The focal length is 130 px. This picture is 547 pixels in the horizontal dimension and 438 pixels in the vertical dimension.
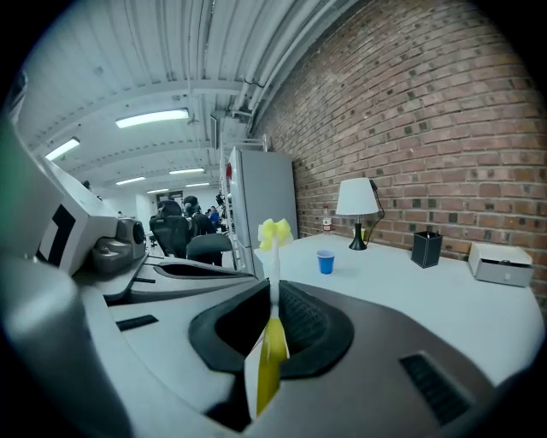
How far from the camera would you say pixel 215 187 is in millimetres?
3593

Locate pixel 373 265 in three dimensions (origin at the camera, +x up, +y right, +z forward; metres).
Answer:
(-0.194, 0.390, 0.427)

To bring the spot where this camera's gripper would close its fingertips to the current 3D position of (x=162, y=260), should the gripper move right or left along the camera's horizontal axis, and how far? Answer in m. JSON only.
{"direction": "left", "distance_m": 0.106}

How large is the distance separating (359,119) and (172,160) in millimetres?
4662

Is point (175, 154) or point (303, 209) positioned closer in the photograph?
point (303, 209)

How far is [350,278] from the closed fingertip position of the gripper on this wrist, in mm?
415

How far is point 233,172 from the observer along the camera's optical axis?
1.054 metres

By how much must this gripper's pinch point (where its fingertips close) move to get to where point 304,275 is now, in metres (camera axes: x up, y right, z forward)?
(-0.165, 0.116, 0.343)

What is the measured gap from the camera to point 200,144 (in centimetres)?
275.2

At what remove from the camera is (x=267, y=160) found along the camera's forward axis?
1.091m

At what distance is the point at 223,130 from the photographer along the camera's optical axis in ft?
6.970

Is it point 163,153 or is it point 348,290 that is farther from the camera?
point 163,153

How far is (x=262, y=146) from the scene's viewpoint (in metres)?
1.690

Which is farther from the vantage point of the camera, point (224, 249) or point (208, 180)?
point (208, 180)

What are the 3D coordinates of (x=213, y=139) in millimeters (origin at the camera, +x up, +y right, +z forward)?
(1719, -1367, 2452)

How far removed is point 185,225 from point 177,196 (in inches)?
132.28

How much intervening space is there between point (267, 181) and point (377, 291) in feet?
3.390

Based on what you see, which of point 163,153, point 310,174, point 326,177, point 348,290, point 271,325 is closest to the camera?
point 271,325

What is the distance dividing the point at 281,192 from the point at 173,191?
160.12 inches

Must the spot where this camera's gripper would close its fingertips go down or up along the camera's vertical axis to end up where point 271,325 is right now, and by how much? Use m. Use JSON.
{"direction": "down", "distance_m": 0.041}

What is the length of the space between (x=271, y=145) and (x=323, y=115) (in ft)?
3.225

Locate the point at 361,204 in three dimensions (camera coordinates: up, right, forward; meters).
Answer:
(0.054, 0.385, 0.519)

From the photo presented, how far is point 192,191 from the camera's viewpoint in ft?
11.880

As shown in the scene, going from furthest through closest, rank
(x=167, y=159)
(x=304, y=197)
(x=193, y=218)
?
(x=167, y=159)
(x=193, y=218)
(x=304, y=197)

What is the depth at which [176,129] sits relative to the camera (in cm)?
211.1

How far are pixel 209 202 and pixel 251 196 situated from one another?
3.098 m

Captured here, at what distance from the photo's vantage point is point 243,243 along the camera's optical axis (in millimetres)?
1080
